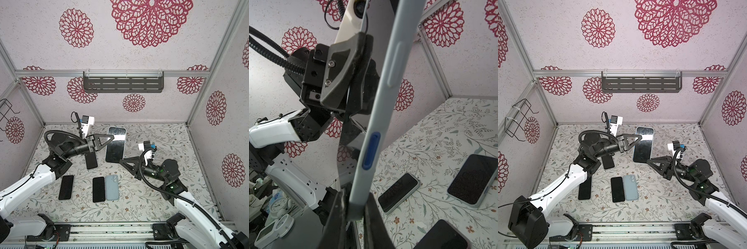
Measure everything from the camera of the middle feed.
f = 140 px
how much do we shift the wrist sideways to center the fingers on the dark blue side button seen at 370,151
Answer in centimetres.
=> Right: 0.8 cm
wrist view, fingers at the dark blue side button seen at 370,151, up or down?
=> Up
